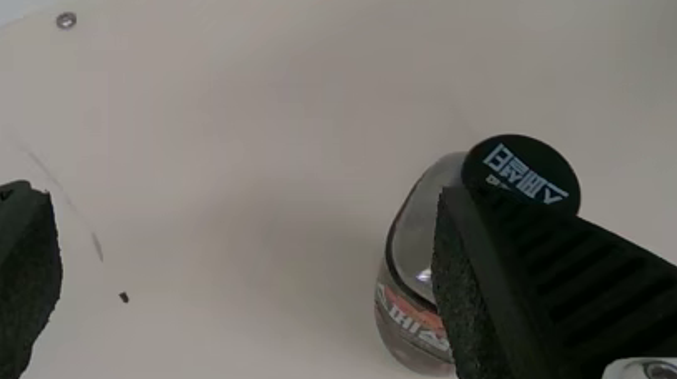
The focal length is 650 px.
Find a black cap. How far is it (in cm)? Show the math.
Pixel: (516, 163)
Edges: (469, 153), (578, 183)
Apparent size = sqrt((578 - 469)**2 + (183 - 153)**2) = 113 px
Physical size ~ 3.5 cm
Distance = focal length * physical size / apparent size = 650 * 3.5 / 113 = 20.1 cm
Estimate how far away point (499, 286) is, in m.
0.09
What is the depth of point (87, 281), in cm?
36.5
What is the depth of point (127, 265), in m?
0.37
